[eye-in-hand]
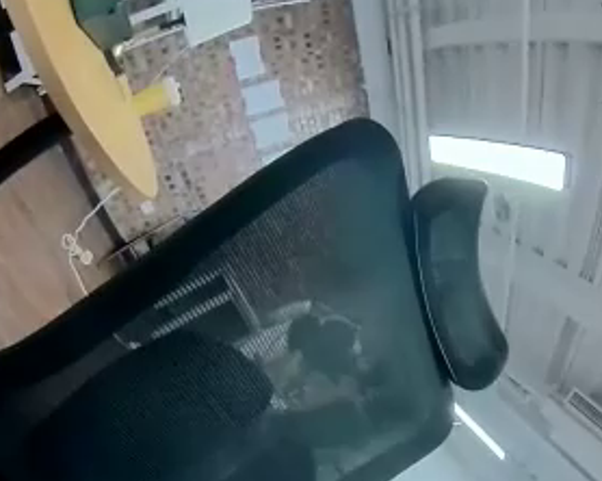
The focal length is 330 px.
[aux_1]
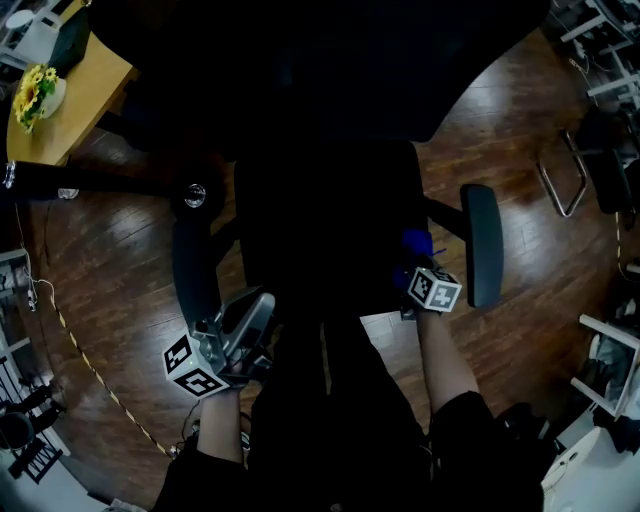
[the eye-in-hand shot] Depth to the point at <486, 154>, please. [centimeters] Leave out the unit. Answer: 168.9
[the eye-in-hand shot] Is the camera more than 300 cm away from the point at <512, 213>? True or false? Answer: False.
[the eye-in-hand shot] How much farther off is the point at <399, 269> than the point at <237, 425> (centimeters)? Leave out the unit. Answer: 9.6
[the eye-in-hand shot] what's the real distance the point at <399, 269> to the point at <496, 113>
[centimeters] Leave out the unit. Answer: 205.9
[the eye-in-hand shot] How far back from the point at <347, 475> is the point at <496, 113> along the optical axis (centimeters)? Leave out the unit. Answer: 155.9
